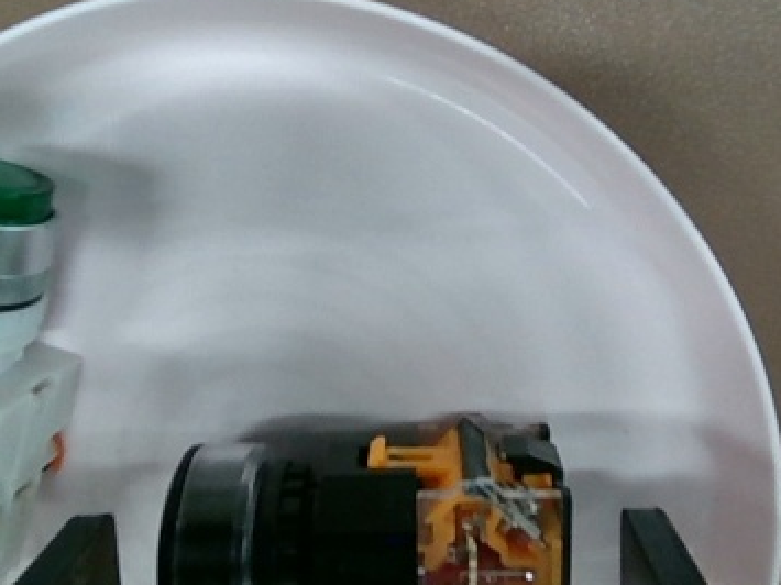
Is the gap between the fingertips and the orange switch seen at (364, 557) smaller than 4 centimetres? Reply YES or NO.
YES.
